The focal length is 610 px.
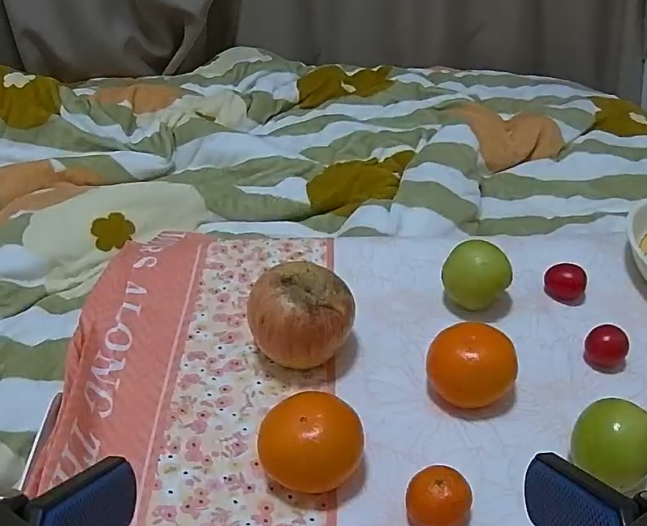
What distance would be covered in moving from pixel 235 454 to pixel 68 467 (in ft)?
0.338

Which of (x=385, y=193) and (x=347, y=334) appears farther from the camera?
(x=385, y=193)

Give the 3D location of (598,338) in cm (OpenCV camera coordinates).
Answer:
(19.6, 5.1, 40.0)

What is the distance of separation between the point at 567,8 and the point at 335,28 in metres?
0.642

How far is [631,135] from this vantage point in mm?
1150

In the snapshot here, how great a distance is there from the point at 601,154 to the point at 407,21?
2.278 ft

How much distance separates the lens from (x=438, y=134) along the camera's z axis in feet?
3.398

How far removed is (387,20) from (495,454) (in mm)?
1405

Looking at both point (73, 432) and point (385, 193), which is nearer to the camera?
point (73, 432)

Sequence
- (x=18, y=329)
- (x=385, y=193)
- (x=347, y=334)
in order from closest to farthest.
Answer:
(x=347, y=334) → (x=18, y=329) → (x=385, y=193)

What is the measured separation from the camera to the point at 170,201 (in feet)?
2.975

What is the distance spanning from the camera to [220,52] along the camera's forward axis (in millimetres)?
1533

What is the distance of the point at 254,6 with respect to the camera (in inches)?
57.53

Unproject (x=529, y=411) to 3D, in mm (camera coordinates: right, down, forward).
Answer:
(136, 96, 376)

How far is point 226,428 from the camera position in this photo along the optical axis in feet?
1.224

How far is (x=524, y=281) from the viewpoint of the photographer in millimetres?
487

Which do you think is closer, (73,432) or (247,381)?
(73,432)

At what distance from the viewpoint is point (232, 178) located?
1.016m

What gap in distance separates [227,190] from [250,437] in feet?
2.020

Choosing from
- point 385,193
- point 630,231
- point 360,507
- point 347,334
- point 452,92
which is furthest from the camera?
point 452,92

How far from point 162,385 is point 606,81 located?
1583 millimetres

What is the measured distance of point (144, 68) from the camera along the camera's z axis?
1477 mm

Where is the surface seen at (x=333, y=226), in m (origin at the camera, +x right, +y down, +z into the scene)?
(0.014, -0.053, 0.895)
